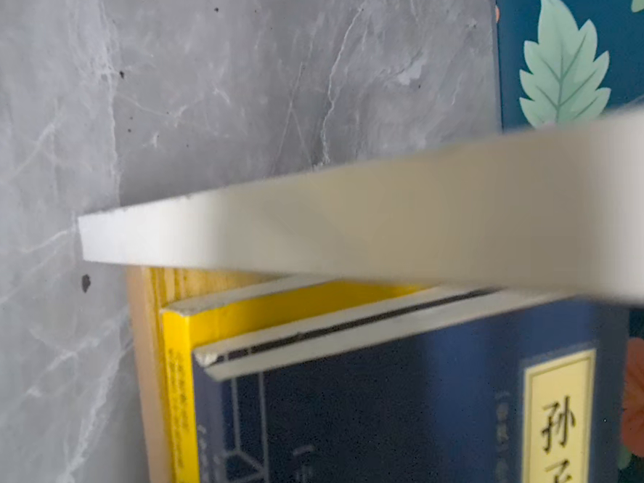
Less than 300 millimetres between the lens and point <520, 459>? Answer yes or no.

Yes

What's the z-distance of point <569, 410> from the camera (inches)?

The range from the camera to point <569, 410> is 5.8 inches.

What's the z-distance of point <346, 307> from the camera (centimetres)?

The range from the camera to point <346, 307> is 13.1 centimetres.

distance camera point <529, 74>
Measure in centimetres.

Seen from the camera, point <529, 74> lies at a depth of 31.5 centimetres.

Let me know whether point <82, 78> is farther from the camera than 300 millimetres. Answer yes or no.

No

